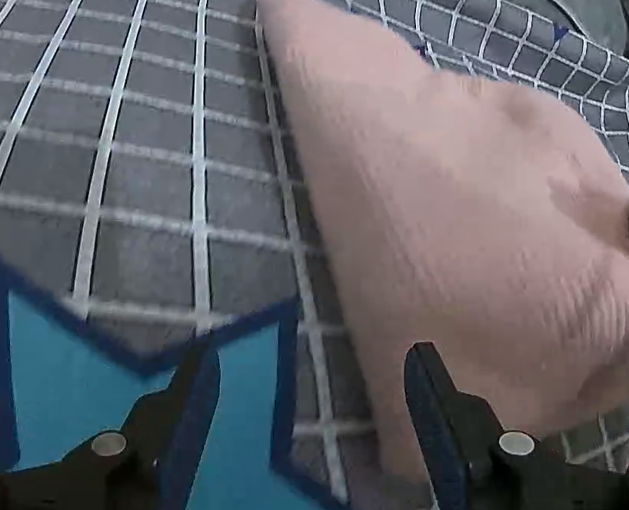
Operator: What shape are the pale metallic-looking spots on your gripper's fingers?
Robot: They are round, looking slightly oval from this angle.
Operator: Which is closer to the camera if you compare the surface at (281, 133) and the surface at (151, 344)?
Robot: surface at (151, 344)
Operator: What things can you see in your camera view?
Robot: I can see a pink, soft-looking item, a dark grey fabric with white grid lines and a blue shape with a darker blue border, and the two dark fingers of my gripper.
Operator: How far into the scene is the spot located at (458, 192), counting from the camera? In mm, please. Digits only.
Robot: 184
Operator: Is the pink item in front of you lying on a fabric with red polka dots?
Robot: No, the fabric under it has a grid of white lines on dark grey, not red polka dots.
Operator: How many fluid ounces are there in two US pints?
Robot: There are 32 US fluid ounces in two US pints.
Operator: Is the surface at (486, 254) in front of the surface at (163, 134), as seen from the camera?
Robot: Yep
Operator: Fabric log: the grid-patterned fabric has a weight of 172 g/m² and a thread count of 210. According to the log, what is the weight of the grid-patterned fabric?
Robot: The log gives its weight as 172 g/m².
